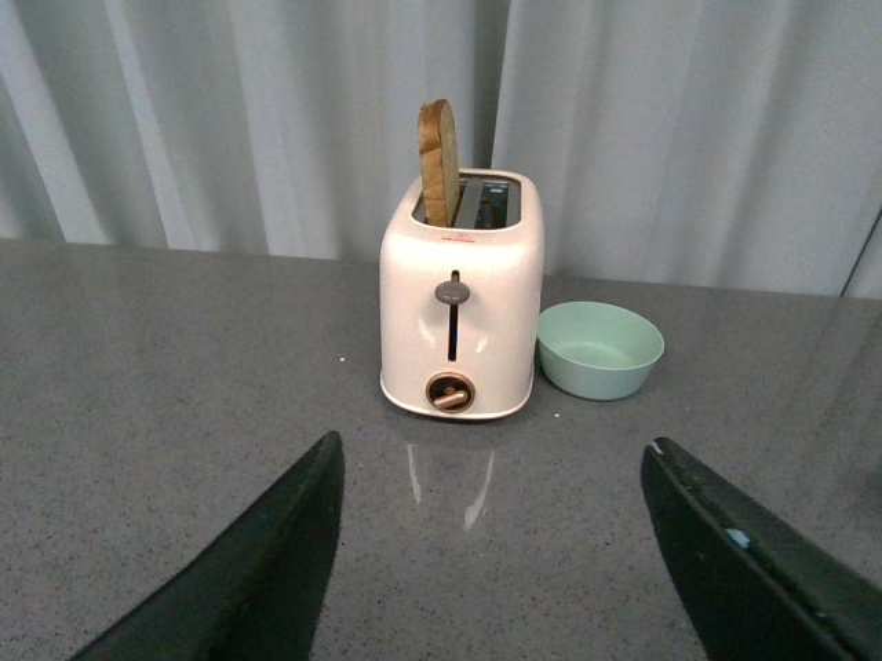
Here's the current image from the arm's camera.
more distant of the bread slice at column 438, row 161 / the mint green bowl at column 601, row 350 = The mint green bowl
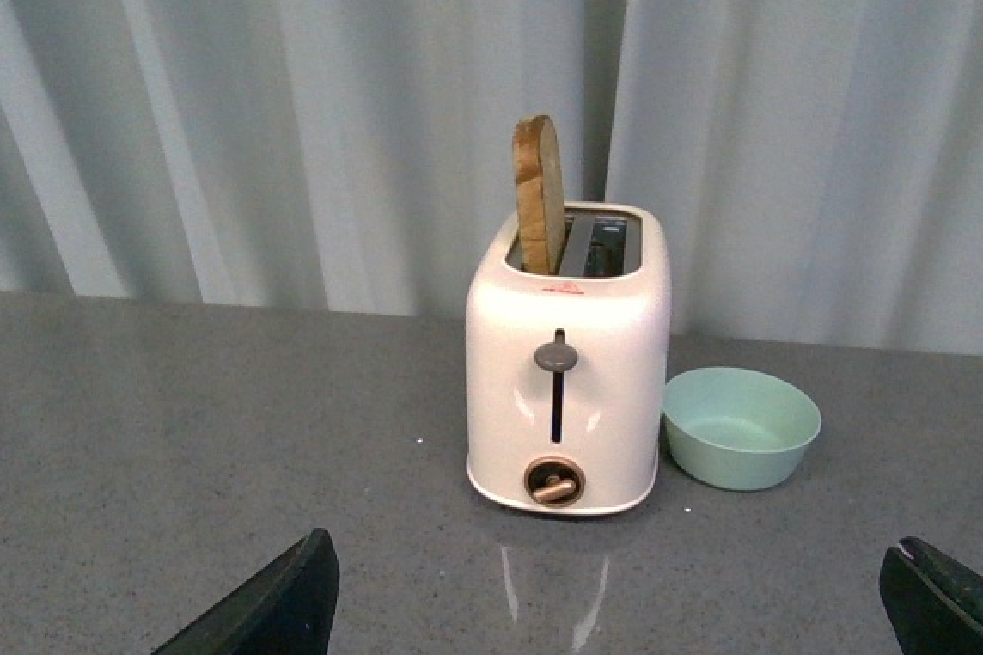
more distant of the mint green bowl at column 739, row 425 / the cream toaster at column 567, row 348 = The mint green bowl
